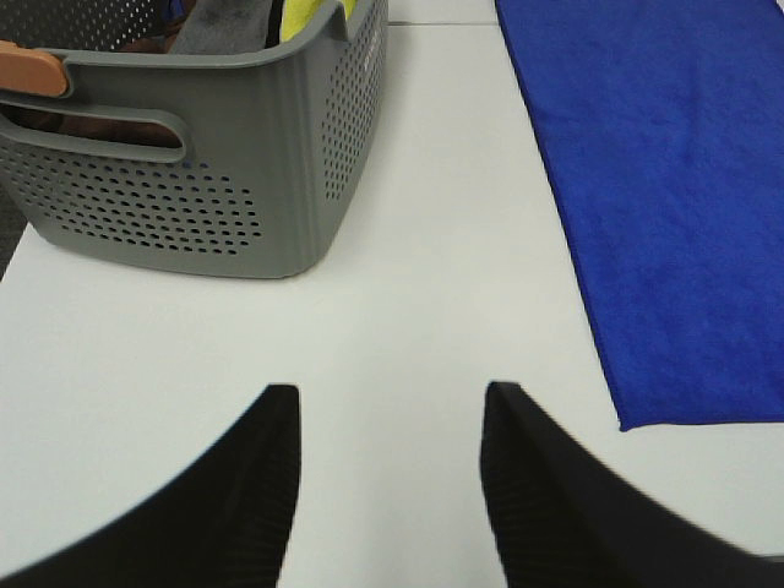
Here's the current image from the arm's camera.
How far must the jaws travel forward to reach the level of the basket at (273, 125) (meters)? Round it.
The basket at (273, 125): 0.24 meters.
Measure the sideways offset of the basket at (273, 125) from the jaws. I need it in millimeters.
Approximately 61 millimeters left.
